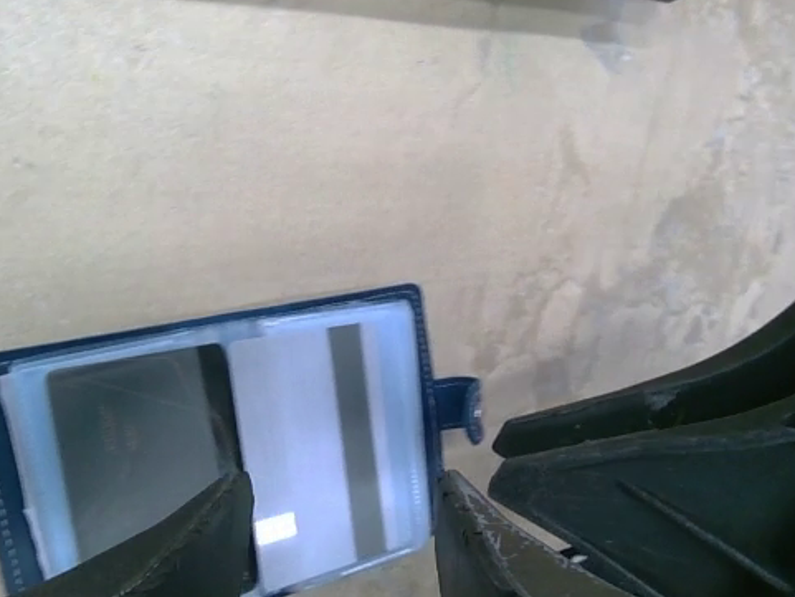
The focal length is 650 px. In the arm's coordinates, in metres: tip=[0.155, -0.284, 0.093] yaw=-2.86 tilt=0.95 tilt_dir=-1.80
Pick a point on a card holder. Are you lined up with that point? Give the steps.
Card holder: pixel (98, 434)
Spot straight below the gripper: (223, 446)
Gap right in the picture ≈ -0.038 m
Gap up in the picture ≈ 0.007 m
Picture right, in the arm's axes = (cos(yaw), sin(yaw)) = (cos(-2.86), sin(-2.86)) = (-0.961, -0.278)
Picture up, in the arm's axes = (-sin(yaw), cos(yaw)) = (0.278, -0.961)
Move = gap right × picture right + gap up × picture up = -0.038 × (-0.961, -0.278) + 0.007 × (0.278, -0.961) = (0.038, 0.004) m
Goal = tip + move = (0.155, -0.284) + (0.038, 0.004) = (0.193, -0.280) m
Length of the move = √(0.038² + 0.004²) = 0.038 m
Lined up (within 0.02 m)? 0.038 ≥ 0.02, so no
